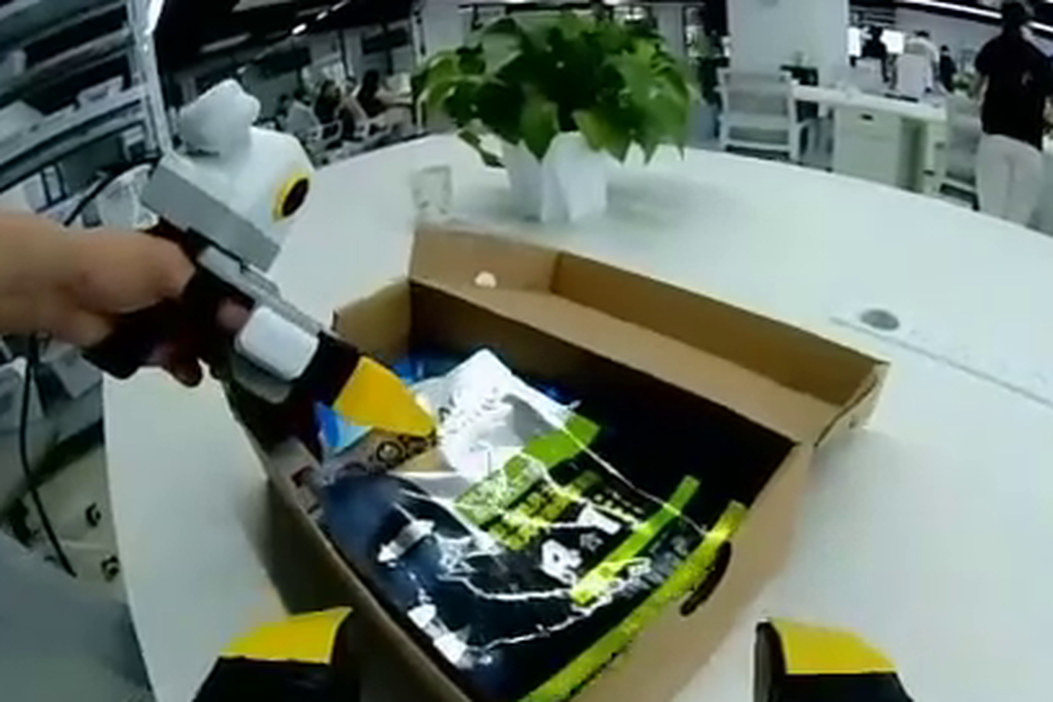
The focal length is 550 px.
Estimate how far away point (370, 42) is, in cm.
543.4
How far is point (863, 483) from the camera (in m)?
0.29
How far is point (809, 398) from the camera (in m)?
0.33
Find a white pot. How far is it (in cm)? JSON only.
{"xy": [561, 187], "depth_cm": 70.1}
